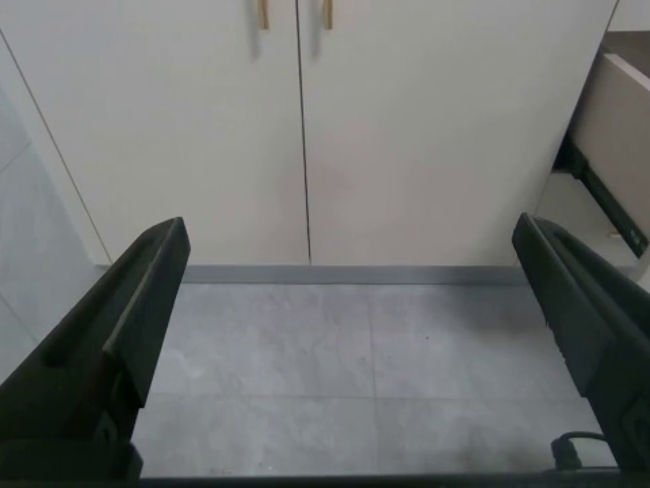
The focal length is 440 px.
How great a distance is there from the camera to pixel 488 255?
34.91 inches

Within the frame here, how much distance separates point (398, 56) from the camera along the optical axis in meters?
0.619

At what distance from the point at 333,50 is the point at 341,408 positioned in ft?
1.940

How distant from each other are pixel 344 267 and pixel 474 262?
0.893 ft

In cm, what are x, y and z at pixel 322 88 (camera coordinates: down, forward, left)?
(-22.8, 65.1, 0.3)

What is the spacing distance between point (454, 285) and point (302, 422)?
463 mm

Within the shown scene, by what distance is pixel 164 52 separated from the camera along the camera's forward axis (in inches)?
24.07

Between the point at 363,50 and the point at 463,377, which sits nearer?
the point at 363,50

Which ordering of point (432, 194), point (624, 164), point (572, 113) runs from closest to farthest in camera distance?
point (624, 164), point (572, 113), point (432, 194)

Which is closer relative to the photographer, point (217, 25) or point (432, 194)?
point (217, 25)

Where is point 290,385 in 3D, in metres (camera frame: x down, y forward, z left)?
(0.266, 0.827, 0.065)

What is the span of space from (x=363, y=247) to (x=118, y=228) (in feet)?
1.543

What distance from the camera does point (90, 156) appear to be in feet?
2.369

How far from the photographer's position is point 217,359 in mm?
867

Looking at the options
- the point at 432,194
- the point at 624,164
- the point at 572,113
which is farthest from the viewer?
the point at 432,194

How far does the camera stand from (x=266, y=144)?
0.715 metres

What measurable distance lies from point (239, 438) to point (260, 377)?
0.121 metres

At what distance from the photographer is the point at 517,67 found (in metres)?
0.629

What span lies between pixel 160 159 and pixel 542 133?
61.7 centimetres

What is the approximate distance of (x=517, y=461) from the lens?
72.3 cm

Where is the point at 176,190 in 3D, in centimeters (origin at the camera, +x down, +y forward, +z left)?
(-9.4, 77.3, 26.0)

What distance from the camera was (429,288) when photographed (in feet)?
3.288

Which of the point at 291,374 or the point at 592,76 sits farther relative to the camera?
the point at 291,374
